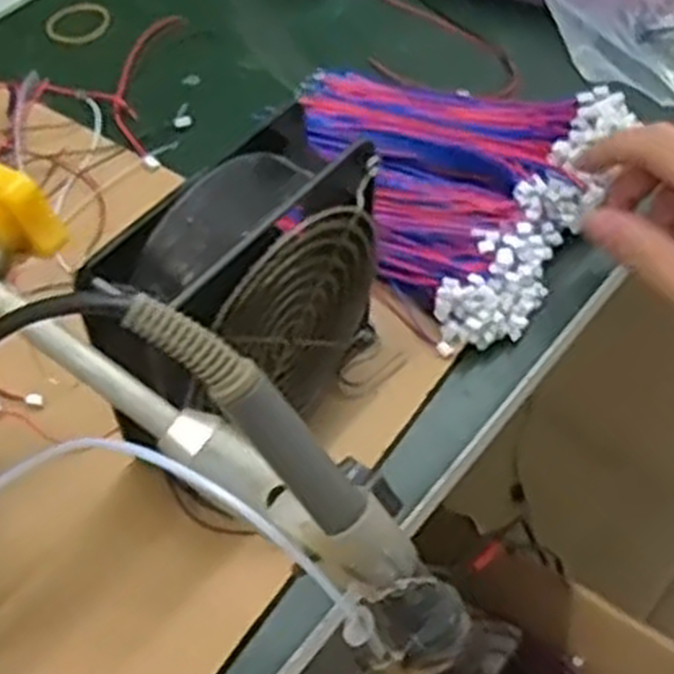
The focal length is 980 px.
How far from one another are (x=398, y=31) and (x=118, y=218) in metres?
0.220

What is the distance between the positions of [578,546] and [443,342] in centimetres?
89.8

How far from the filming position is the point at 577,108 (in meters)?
0.487

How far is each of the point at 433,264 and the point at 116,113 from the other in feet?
0.683

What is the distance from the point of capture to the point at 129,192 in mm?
514

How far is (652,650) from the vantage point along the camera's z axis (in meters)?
0.612

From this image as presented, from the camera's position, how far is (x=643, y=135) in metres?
0.410

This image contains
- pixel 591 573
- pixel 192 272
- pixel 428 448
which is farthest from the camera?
pixel 591 573

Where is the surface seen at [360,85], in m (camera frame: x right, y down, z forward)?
(0.013, -0.137, 0.540)

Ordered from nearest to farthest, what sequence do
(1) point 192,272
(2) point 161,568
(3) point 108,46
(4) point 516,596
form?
1. (1) point 192,272
2. (2) point 161,568
3. (3) point 108,46
4. (4) point 516,596

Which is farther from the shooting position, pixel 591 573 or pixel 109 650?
pixel 591 573

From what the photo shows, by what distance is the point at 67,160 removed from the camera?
0.518 meters

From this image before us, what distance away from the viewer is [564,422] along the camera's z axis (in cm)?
126.6

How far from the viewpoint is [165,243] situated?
0.343 m

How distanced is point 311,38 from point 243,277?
1.017ft

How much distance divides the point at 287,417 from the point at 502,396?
225mm

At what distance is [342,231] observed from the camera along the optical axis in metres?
0.371

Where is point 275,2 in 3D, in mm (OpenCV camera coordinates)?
(-38, -208, 621)

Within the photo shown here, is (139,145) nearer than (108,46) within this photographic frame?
Yes

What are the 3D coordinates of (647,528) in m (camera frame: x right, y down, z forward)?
(0.405, 0.250, 1.255)

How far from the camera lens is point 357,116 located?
1.702 feet

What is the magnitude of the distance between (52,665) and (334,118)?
11.94 inches

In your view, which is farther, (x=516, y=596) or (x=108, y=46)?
(x=516, y=596)
